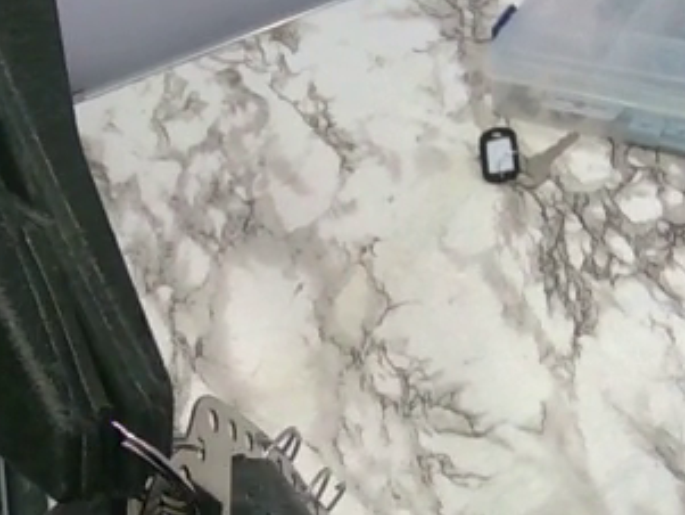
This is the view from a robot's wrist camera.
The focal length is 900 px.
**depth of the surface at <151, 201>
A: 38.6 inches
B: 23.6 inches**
B

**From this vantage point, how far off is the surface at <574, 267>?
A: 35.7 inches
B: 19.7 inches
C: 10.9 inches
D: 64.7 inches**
B

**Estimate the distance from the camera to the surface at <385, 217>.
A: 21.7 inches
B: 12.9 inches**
A

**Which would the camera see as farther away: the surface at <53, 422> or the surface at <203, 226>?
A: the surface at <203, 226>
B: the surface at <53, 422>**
A

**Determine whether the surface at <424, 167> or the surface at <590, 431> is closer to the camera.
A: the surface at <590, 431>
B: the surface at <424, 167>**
A

